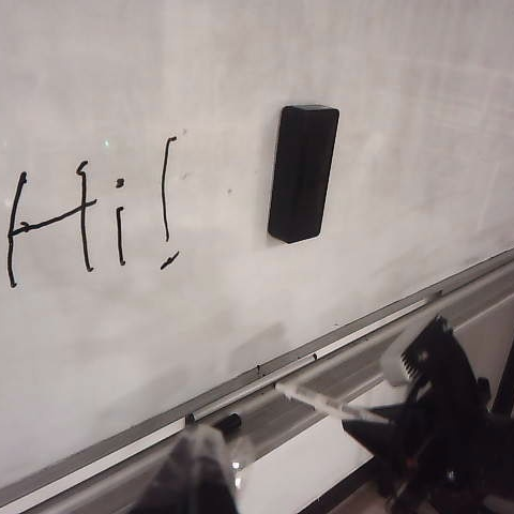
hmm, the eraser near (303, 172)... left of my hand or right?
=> right
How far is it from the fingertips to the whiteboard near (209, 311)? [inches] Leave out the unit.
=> 14.3
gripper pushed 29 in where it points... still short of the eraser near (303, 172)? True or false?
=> false
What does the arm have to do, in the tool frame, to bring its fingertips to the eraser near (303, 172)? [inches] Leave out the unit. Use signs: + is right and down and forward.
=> (2.5, 2.5, 13.8)
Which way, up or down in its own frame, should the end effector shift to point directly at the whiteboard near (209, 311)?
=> down
